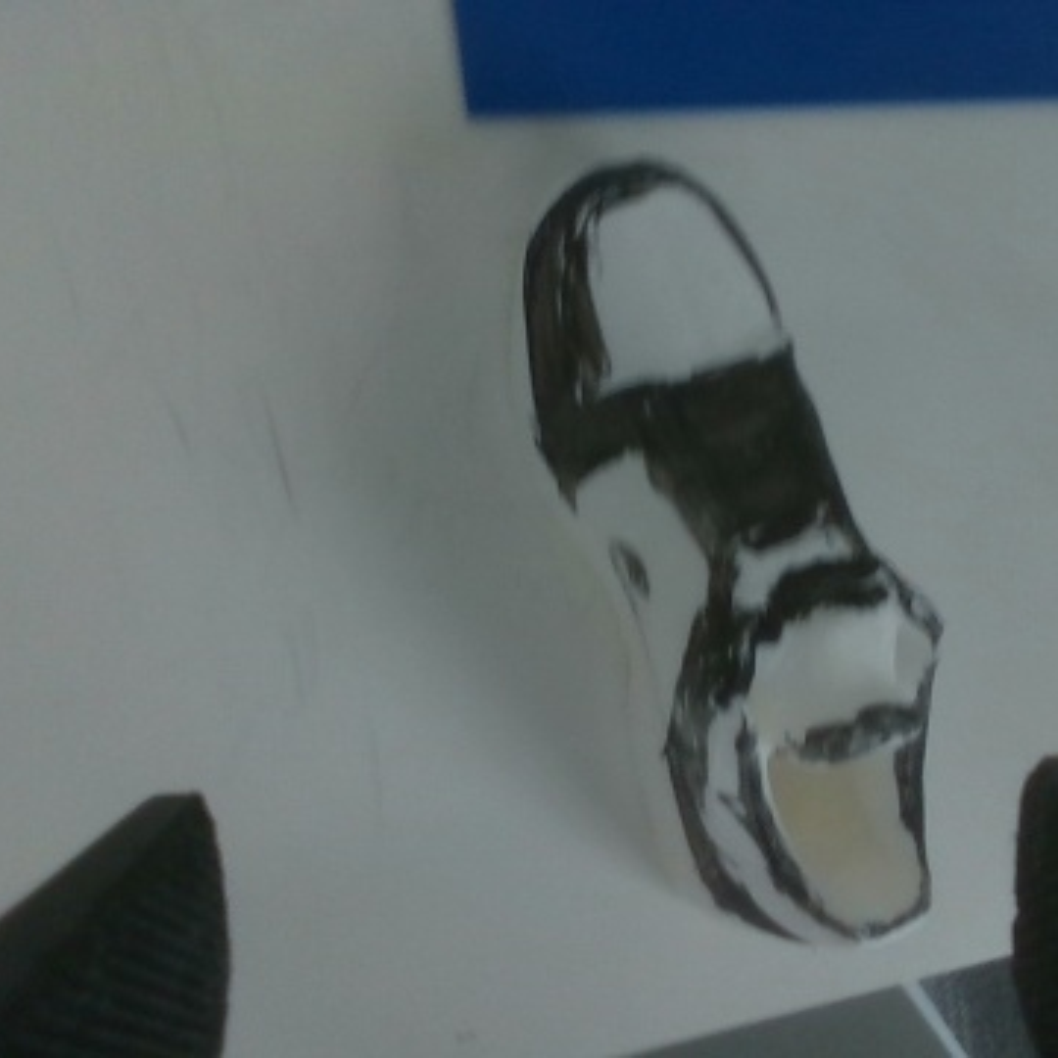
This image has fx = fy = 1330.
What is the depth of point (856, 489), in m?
0.304
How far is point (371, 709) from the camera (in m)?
0.272
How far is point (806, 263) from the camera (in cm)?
30.2
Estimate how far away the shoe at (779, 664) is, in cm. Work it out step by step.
Physical size ≈ 15.3 cm
Endpoints: (620, 166), (867, 939)
Apparent size = √((867 - 620)² + (939 - 166)²) = 812 px
Depth = focal length × physical size / apparent size = 1330 × 15.3 / 812 = 25.1 cm
